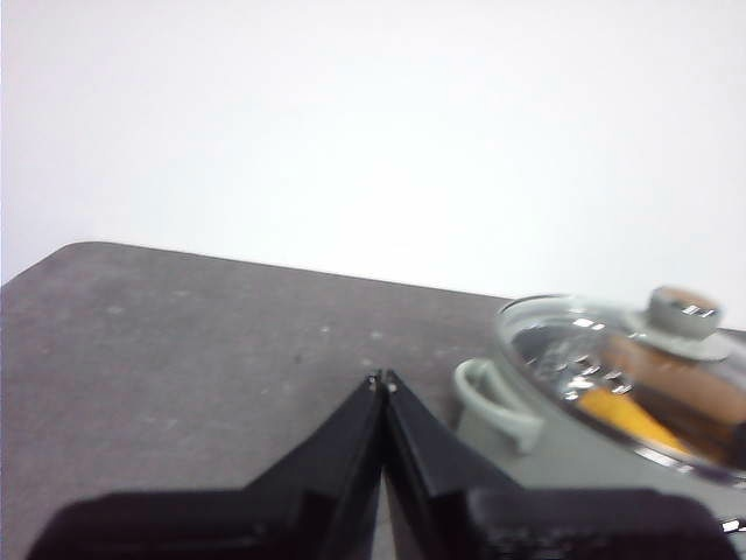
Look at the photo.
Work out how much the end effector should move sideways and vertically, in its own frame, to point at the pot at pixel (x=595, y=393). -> 18.5 centimeters right and 18.1 centimeters down
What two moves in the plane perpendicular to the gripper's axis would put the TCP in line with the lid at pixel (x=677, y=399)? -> 24.0 centimeters right and 16.9 centimeters down
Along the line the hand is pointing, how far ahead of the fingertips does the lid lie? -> roughly 25.5 centimeters
